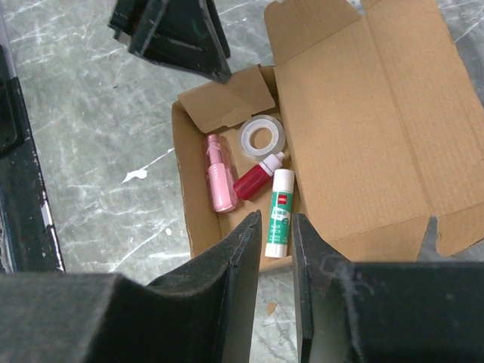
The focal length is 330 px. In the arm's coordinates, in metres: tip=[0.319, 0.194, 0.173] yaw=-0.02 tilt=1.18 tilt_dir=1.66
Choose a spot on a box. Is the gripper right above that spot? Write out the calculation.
Box: pixel (371, 97)
Where the gripper would land: (328, 250)
Error right in the picture ≈ 0.047 m
Error up in the picture ≈ 0.107 m
Picture right, in the arm's axes = (cos(yaw), sin(yaw)) = (cos(-0.02), sin(-0.02)) = (1.000, -0.020)
Picture up, in the arm's axes = (-sin(yaw), cos(yaw)) = (0.020, 1.000)
Move = error right * picture right + error up * picture up = 0.047 * (1.000, -0.020) + 0.107 * (0.020, 1.000) = (0.049, 0.106) m
Goal = tip + move = (0.319, 0.194) + (0.049, 0.106) = (0.368, 0.300) m
Length of the move = sqrt(0.049^2 + 0.106^2) = 0.117 m
Lined up (within 0.02 m)? 0.117 >= 0.02, so no
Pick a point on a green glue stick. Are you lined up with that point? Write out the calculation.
Green glue stick: pixel (284, 175)
Where the gripper would land: (328, 250)
Error right in the picture ≈ -0.036 m
Error up in the picture ≈ 0.067 m
Picture right, in the arm's axes = (cos(yaw), sin(yaw)) = (cos(-0.02), sin(-0.02)) = (1.000, -0.020)
Picture up, in the arm's axes = (-sin(yaw), cos(yaw)) = (0.020, 1.000)
Move = error right * picture right + error up * picture up = -0.036 * (1.000, -0.020) + 0.067 * (0.020, 1.000) = (-0.035, 0.068) m
Goal = tip + move = (0.319, 0.194) + (-0.035, 0.068) = (0.284, 0.262) m
Length of the move = sqrt((-0.035)^2 + 0.068^2) = 0.076 m
Lined up (within 0.02 m)? 0.076 >= 0.02, so no
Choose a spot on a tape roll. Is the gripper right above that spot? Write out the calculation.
Tape roll: pixel (262, 121)
Where the gripper would land: (328, 250)
Error right in the picture ≈ -0.065 m
Error up in the picture ≈ 0.133 m
Picture right, in the arm's axes = (cos(yaw), sin(yaw)) = (cos(-0.02), sin(-0.02)) = (1.000, -0.020)
Picture up, in the arm's axes = (-sin(yaw), cos(yaw)) = (0.020, 1.000)
Move = error right * picture right + error up * picture up = -0.065 * (1.000, -0.020) + 0.133 * (0.020, 1.000) = (-0.062, 0.134) m
Goal = tip + move = (0.319, 0.194) + (-0.062, 0.134) = (0.257, 0.328) m
Length of the move = sqrt((-0.062)^2 + 0.134^2) = 0.148 m
Lined up (within 0.02 m)? 0.148 >= 0.02, so no
